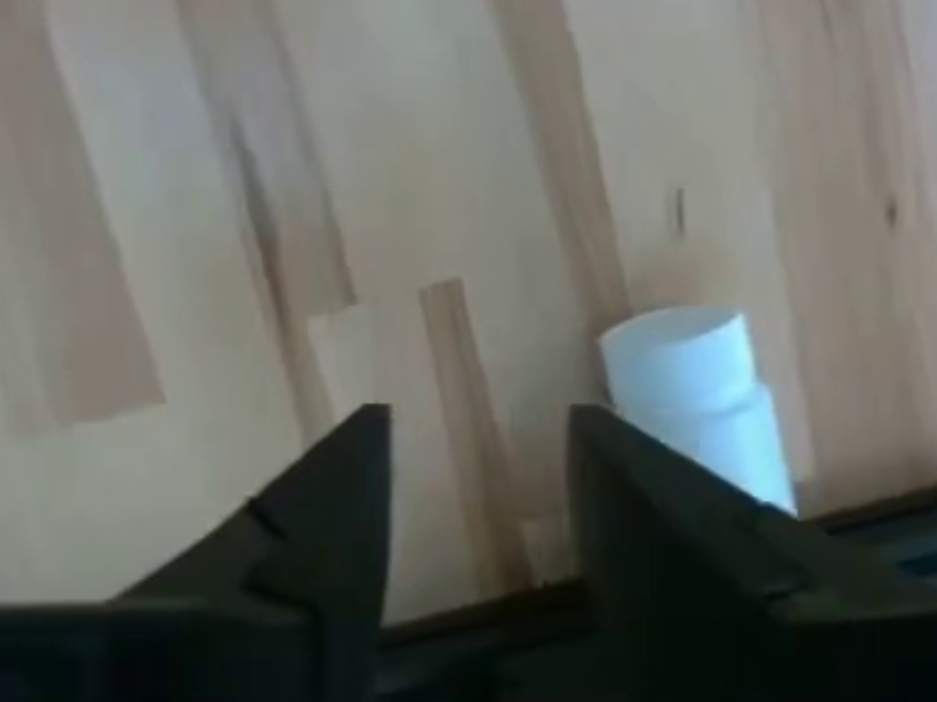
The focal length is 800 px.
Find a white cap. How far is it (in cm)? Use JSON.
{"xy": [678, 351], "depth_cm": 19.8}
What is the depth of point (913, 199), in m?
0.22
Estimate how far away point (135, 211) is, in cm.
21.3
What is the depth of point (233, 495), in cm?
22.9
